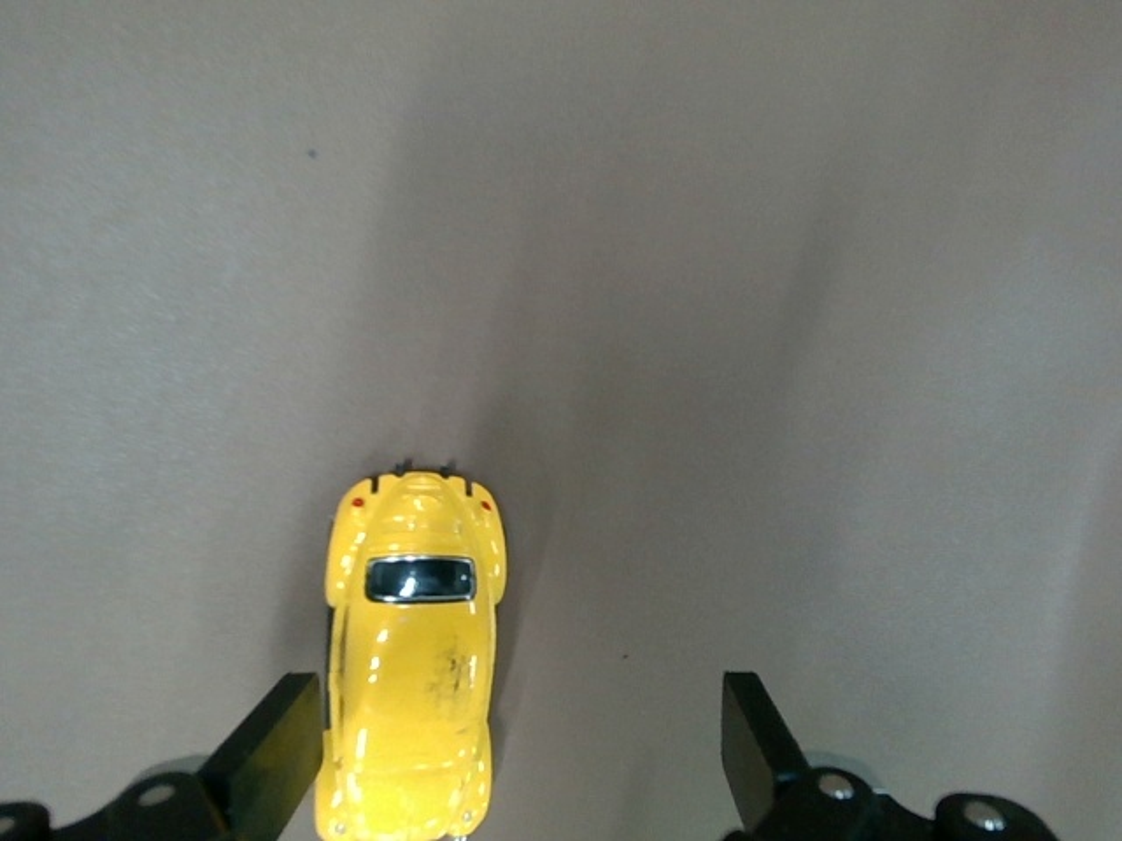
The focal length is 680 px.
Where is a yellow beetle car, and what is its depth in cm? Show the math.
Location: (414, 586)
Edges: (329, 651), (493, 658)
Size in the image = √((493 - 329)² + (658 - 651)²) = 164 px
Actual size ≈ 4.1 cm
Distance from the camera = focal length × actual size / size in the image = 680 × 4.1 / 164 = 17.0 cm
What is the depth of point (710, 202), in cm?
19.7
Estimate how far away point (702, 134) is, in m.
0.19
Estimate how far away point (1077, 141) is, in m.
0.23
